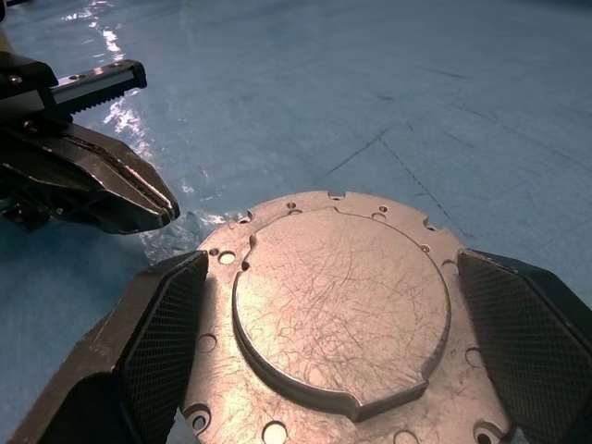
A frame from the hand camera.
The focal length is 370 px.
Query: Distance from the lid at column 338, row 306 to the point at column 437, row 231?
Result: 1.8 inches
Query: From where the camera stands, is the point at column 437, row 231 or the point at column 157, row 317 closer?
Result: The point at column 157, row 317
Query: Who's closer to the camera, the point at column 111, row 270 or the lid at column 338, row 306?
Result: The lid at column 338, row 306
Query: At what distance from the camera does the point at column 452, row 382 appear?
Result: 3.2 inches
